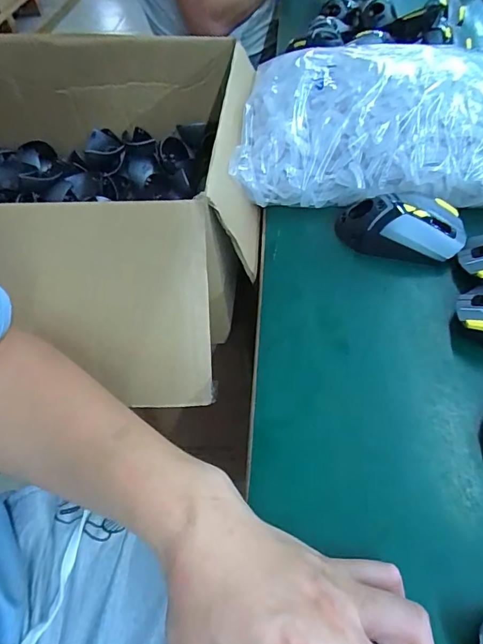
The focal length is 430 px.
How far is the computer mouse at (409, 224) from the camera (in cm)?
41.3
